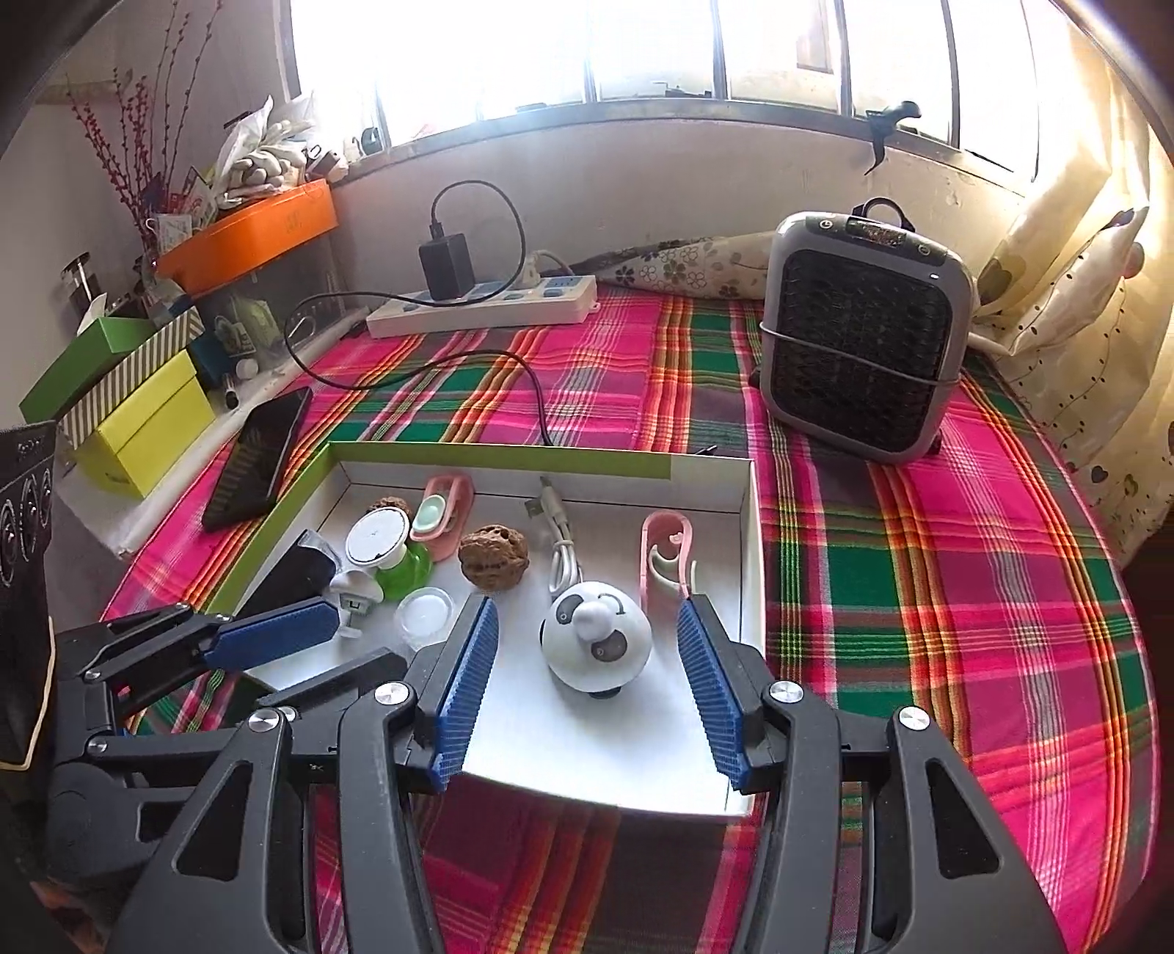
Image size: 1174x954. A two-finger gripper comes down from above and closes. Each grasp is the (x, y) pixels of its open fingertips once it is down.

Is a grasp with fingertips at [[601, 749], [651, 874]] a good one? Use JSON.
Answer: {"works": true}

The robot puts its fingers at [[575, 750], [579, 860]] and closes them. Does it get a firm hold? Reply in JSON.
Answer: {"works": true}

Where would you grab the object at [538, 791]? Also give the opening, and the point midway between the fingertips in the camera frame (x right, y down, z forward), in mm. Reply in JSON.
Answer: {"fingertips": [[597, 845], [609, 775]], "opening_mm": 26, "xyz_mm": [6, 103, 120]}

